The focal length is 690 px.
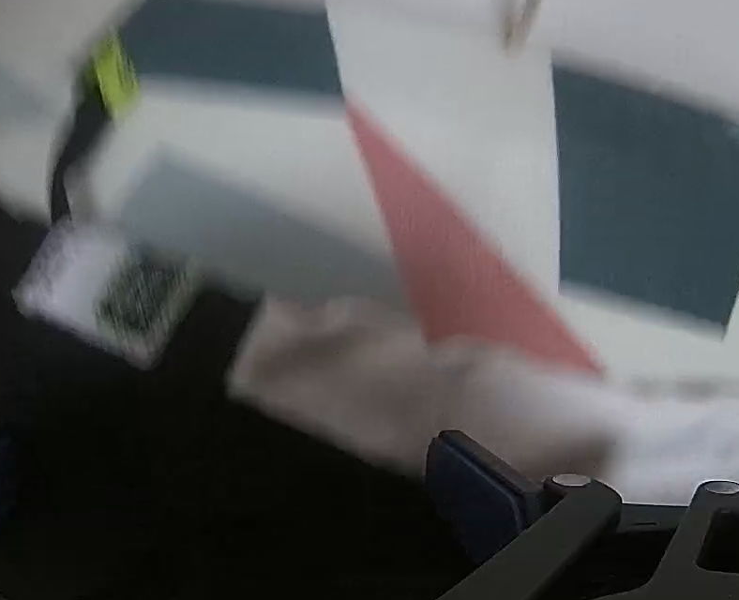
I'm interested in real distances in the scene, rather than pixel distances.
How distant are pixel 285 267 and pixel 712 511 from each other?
13.9 centimetres

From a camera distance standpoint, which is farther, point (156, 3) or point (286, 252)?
point (156, 3)

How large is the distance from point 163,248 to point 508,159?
0.117m

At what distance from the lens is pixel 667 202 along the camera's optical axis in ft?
0.763

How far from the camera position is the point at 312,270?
0.199m

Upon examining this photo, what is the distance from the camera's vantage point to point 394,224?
0.212m

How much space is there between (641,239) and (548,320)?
0.051m

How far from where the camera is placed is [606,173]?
0.236m

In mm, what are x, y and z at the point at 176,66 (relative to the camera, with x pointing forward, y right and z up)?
(241, -68, 86)

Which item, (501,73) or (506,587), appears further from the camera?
(501,73)

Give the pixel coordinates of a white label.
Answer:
(117, 285)

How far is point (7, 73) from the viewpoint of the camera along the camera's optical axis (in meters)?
0.232

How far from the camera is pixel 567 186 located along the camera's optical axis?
0.752ft

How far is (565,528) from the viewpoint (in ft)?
0.276

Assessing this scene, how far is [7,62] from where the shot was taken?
0.235 meters

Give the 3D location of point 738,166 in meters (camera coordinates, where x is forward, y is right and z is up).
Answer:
(0.249, 0.149, 0.050)

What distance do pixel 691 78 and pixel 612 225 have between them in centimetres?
10.6

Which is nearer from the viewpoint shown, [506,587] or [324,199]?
[506,587]
